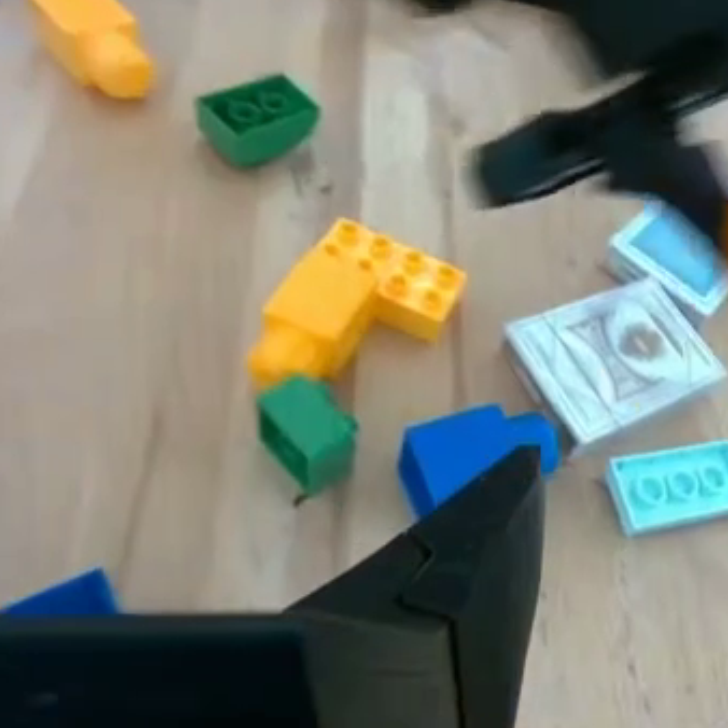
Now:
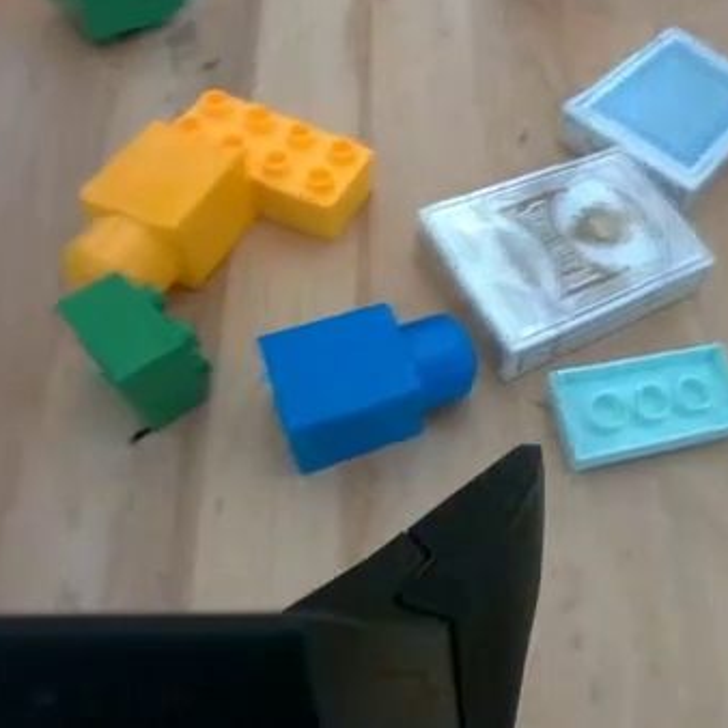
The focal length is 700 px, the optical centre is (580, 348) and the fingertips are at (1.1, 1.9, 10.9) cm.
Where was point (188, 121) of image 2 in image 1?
[328, 246]
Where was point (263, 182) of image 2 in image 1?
[389, 298]
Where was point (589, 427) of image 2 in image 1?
[638, 503]
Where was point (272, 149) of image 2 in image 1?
[394, 272]
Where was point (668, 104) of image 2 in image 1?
[687, 242]
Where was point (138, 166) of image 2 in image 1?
[301, 286]
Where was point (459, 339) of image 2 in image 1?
[549, 432]
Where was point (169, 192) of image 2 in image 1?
[327, 309]
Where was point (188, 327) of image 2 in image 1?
[350, 417]
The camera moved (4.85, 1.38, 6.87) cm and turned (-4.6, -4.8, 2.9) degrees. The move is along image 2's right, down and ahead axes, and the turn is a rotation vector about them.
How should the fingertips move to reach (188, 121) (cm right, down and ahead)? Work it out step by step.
In image 1: (328, 246)
Lens distortion: small
Corrected for the turn = (328, 246) rotated by (4.6, 4.8, -2.9) degrees = (383, 203)
Shift in x = 383 − 188 = 195 px
Pixels from centre = 383 − 580 = -197 px
Depth = (focal length × move right − pixels from centre × move ahead) ÷ shift = (700 × 4.85 − (-197) × 6.87) ÷ 195 = (3395 − (-1353.39)) ÷ 195 = 4748.39 ÷ 195 = 24.4 cm
Right of the camera ≈ -13.9 cm
Down from the camera ≈ -8.0 cm
Offset = (right, down, depth) − fingertips = (-13.9, -8.0, 24.4) − (1.1, 1.9, 10.9) = (-15.0, -9.9, 13.5) cm
Between the fingers? no
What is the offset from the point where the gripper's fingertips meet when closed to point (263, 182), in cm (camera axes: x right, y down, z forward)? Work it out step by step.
In image 1: (389, 298)
Lens distortion: small
Corrected for the turn = (389, 298) rotated by (4.6, 4.8, -2.9) degrees = (446, 251)
Shift in x = 446 − 263 = 183 px
Pixels from centre = 446 − 580 = -134 px
Depth = (focal length × move right − pixels from centre × move ahead) ÷ shift = (700 × 4.85 − (-134) × 6.87) ÷ 183 = (3395 − (-920.58)) ÷ 183 = 4315.58 ÷ 183 = 23.6 cm
Right of the camera ≈ -10.8 cm
Down from the camera ≈ -5.7 cm
Offset = (right, down, depth) − fingertips = (-10.8, -5.7, 23.6) − (1.1, 1.9, 10.9) = (-11.9, -7.6, 12.7) cm
Between the fingers? no
